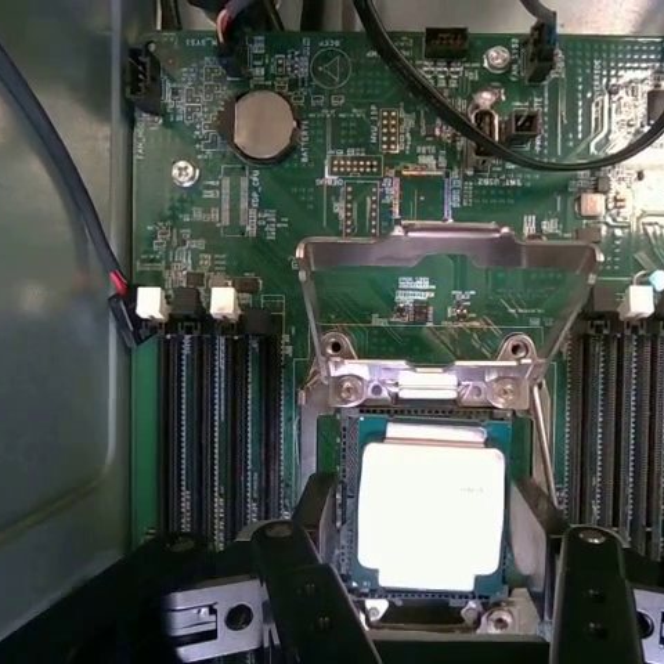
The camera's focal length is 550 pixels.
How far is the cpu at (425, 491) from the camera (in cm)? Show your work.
True span ≈ 5.3 cm
Edge pixels: (424, 593), (427, 417)
Span in the image = √((427 - 424)² + (593 - 417)²) = 176 px
Depth = focal length · true span / span in the image = 550 · 5.3 / 176 = 16.6 cm
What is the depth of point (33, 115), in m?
0.122
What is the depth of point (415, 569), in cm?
16.1
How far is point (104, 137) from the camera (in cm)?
15.7
